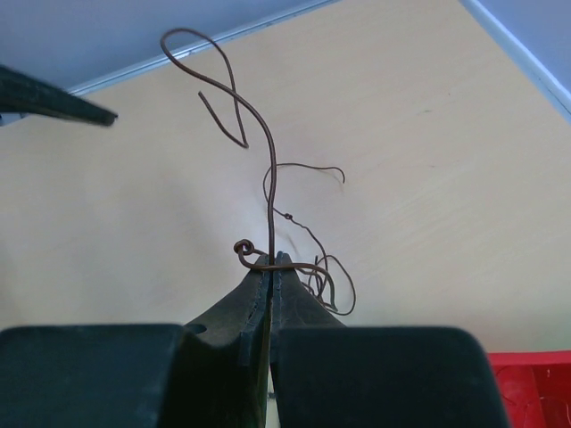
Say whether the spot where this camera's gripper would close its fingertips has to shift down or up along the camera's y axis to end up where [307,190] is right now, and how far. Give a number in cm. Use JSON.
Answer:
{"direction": "up", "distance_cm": 5.0}

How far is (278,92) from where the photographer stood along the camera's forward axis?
46.3 cm

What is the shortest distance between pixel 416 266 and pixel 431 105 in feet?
0.717

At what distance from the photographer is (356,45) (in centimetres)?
49.3

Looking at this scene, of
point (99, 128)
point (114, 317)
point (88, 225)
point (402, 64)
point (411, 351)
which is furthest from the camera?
point (402, 64)

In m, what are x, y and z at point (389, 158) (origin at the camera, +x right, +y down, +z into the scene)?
(0.125, -0.072, 0.433)

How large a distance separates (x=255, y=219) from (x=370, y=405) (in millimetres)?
376

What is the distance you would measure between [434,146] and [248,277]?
39.4 cm

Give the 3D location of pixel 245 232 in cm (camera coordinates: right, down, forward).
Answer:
(-4.7, 1.8, 39.7)

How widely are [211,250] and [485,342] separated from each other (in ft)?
1.004

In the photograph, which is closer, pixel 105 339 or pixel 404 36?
pixel 105 339

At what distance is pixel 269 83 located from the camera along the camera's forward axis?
0.468 metres

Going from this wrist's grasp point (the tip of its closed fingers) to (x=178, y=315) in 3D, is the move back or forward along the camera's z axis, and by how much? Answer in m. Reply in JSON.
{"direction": "forward", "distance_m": 0.216}

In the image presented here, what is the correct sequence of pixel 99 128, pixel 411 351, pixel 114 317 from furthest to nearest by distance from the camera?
1. pixel 99 128
2. pixel 114 317
3. pixel 411 351

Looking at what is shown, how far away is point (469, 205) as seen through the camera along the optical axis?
16.29 inches

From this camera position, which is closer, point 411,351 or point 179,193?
point 411,351

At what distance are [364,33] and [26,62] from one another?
44.6 centimetres

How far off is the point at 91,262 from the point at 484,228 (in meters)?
0.443

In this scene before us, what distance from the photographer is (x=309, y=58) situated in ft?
1.587

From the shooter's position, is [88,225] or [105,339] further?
[88,225]

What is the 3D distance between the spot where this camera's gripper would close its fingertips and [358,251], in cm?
25.8

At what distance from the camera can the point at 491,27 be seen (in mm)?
520

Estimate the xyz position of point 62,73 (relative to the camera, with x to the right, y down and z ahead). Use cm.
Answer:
(-30.1, -19.1, 46.5)

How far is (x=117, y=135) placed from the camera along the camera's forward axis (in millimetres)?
436

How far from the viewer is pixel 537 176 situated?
1.407ft

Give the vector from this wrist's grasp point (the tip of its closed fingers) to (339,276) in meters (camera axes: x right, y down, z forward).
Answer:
(0.062, 0.046, 0.233)

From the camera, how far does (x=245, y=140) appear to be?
17.19 inches
